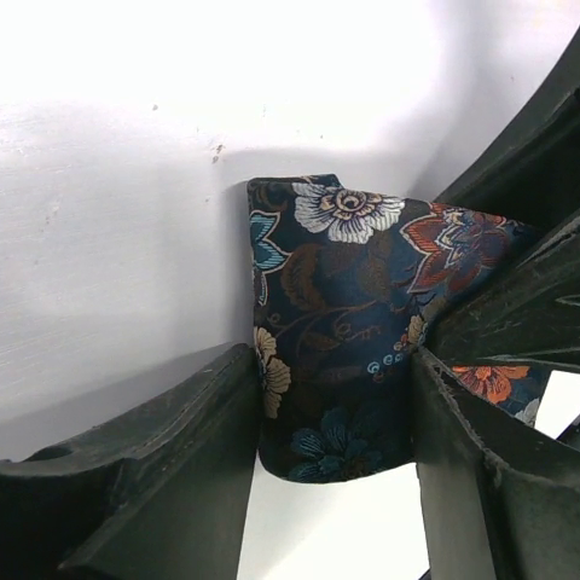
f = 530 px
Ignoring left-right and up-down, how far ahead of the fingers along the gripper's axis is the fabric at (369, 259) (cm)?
That'd be 0.6 centimeters.

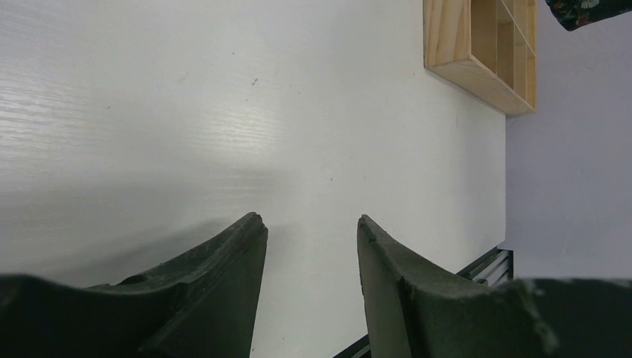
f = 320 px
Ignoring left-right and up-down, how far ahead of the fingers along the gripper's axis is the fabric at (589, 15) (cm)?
That'd be 25.0 centimeters.

